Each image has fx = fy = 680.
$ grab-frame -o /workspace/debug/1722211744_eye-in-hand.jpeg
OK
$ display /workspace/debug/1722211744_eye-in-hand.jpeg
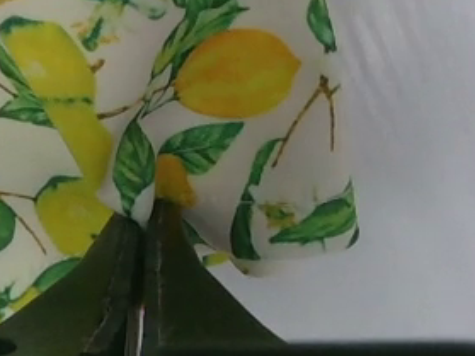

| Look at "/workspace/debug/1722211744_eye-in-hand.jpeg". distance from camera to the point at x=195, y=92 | 14 cm |
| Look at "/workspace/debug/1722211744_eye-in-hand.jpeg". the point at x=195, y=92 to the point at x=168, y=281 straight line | 6 cm |
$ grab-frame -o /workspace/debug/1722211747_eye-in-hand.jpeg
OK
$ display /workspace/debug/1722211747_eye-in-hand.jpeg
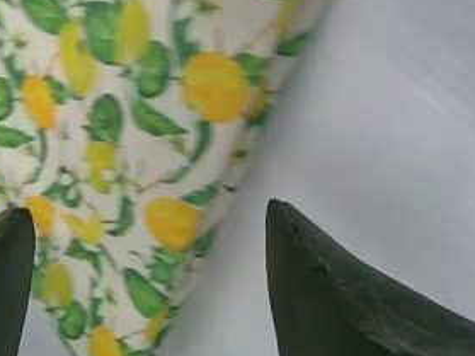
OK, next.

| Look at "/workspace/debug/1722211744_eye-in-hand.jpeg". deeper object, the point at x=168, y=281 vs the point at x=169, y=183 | the point at x=169, y=183 |
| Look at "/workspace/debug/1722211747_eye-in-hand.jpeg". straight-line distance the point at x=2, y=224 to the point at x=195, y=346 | 19 cm |
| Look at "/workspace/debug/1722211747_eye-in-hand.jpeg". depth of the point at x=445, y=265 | 23 cm |
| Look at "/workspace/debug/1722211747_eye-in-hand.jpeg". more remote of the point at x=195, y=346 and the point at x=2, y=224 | the point at x=195, y=346 |
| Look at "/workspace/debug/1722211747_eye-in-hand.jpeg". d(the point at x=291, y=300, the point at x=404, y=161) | 11 cm |
